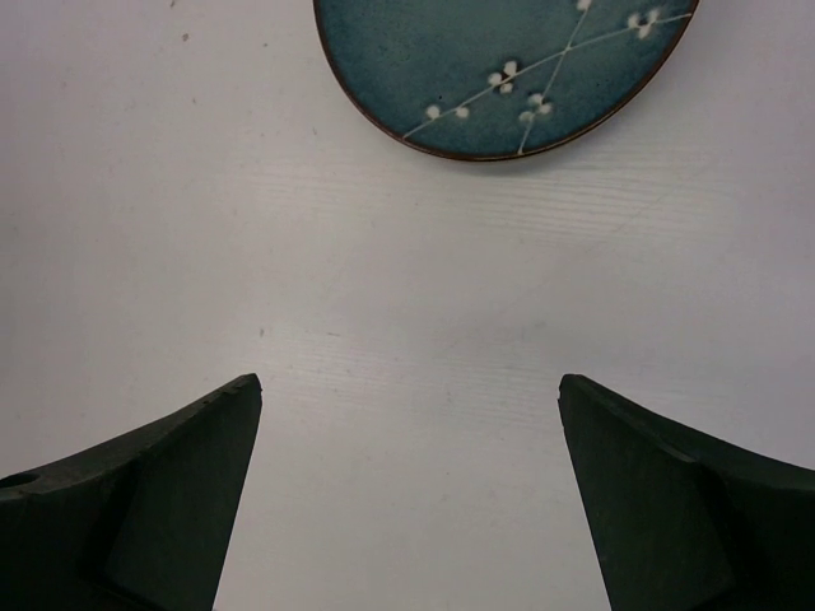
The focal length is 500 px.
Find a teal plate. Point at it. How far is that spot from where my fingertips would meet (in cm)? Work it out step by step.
Where the fingertips would meet: pixel (407, 387), depth: about 14.9 cm
Teal plate: pixel (497, 52), depth: about 29.1 cm
Forward = object depth - fingertip depth = 29.1 - 14.9 = 14.2 cm
Right of the fingertips: about 5.1 cm
Down from the fingertips: about -17.3 cm
Distance = sqrt(forward^2 + right^2 + down^2) = sqrt(14.2^2 + 5.1^2 + (-17.3)^2) = 23.0 cm
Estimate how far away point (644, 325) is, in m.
0.310
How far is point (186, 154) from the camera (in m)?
0.392
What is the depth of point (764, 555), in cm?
6.3
